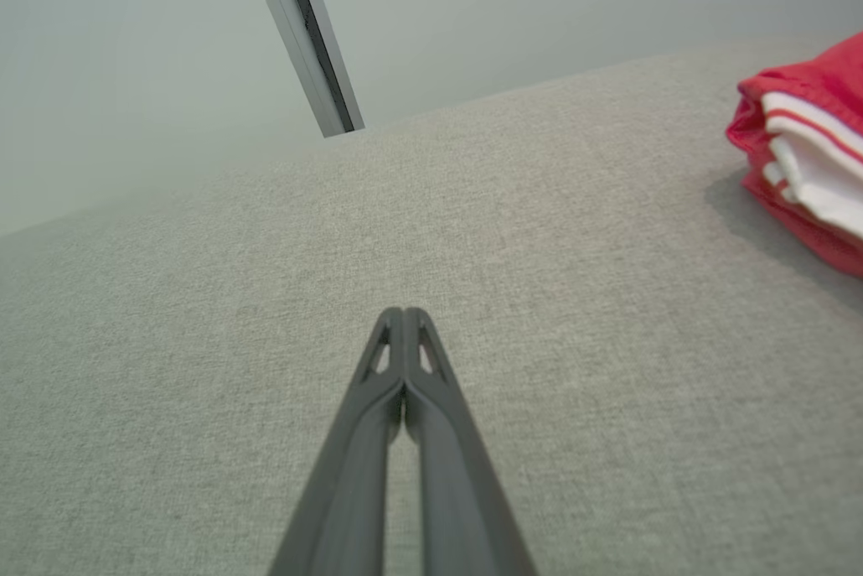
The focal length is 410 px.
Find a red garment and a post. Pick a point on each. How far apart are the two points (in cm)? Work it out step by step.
Red garment: at (862, 93), depth ≈ 13.3 cm
Post: at (316, 68), depth ≈ 60.2 cm
Gap in the image plane ≈ 39.4 cm
Depth gap = 60.2 - 13.3 = 46.9 cm
Straight-line distance = √(gap in the image plane² + depth gap²) = √(39.4² + 46.9²) = 61.3 cm
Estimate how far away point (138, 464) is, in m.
0.16
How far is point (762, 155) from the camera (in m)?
0.15
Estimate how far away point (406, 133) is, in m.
0.33
